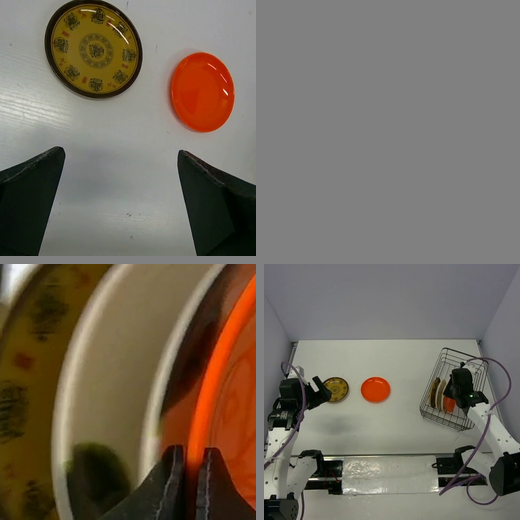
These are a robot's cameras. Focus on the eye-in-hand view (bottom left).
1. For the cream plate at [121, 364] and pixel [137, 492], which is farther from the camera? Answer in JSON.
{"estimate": "cream plate at [121, 364]"}
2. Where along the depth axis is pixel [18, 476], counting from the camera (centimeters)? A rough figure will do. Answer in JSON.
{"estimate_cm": 17}
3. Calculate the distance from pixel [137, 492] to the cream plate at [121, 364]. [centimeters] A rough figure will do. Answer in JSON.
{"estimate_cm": 7}
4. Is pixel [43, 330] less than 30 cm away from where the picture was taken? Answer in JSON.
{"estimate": true}
